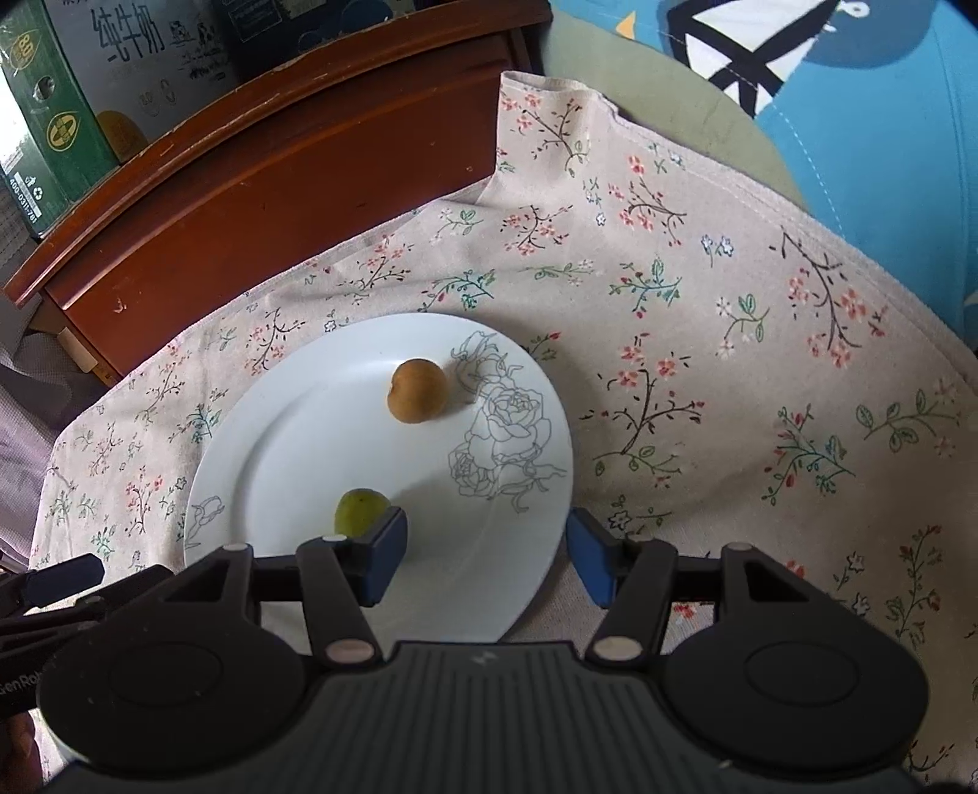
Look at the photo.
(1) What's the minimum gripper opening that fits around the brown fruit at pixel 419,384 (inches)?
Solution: 1.1 in
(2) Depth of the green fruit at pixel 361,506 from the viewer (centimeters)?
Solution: 17.2 cm
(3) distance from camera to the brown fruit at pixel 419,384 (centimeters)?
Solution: 20.8 cm
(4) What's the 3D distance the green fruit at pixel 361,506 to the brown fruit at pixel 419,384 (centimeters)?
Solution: 6.4 cm
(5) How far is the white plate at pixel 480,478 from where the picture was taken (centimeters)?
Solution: 19.6 cm
